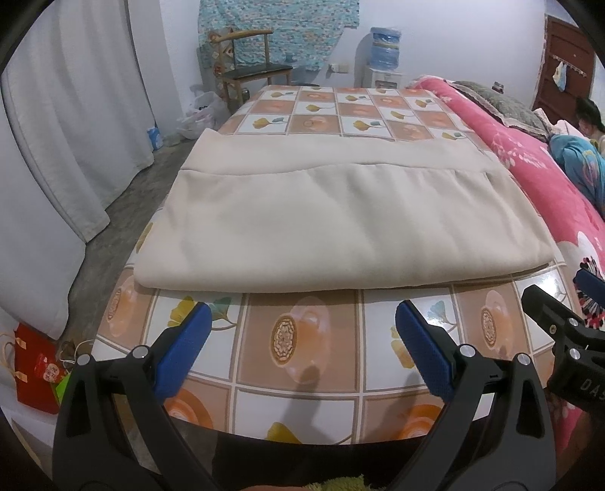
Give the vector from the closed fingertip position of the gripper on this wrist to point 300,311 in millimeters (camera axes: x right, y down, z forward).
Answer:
(-3, 23, 55)

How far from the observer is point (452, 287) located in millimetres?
192

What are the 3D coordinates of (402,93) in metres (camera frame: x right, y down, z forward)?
(0.296, -0.445, 0.549)

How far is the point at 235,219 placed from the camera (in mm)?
216

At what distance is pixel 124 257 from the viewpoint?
0.82 metres

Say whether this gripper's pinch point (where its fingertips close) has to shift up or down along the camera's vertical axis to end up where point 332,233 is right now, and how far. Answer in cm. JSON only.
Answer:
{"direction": "up", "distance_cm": 4.1}

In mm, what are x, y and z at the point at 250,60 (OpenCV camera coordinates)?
(-457, -1540, 1495)

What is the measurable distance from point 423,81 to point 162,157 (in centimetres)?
157.9

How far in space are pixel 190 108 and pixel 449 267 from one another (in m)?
1.93

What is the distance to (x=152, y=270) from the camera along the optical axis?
0.602 feet

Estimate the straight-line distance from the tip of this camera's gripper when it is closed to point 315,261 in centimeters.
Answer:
4.8

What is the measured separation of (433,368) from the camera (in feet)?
0.22

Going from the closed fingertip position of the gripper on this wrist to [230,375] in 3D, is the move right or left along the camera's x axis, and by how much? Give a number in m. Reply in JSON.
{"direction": "left", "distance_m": 0.057}

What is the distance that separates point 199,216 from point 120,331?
0.15m

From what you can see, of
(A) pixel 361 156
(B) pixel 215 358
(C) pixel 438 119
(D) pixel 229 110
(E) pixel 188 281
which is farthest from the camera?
(D) pixel 229 110

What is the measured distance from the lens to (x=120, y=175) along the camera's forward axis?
1.02 m

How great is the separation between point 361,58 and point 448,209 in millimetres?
2072

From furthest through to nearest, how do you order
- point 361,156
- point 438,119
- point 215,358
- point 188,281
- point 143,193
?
point 143,193, point 438,119, point 361,156, point 188,281, point 215,358

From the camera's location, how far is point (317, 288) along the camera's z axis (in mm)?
179

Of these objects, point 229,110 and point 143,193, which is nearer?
point 143,193

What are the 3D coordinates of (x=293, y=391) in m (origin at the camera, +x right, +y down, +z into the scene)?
(-0.008, 0.111, 0.145)

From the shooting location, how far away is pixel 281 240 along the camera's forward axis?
0.19 metres

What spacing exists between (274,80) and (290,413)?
1.93 metres

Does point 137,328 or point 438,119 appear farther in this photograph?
point 438,119

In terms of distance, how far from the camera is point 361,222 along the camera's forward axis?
0.19 m

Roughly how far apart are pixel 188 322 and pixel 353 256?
124mm
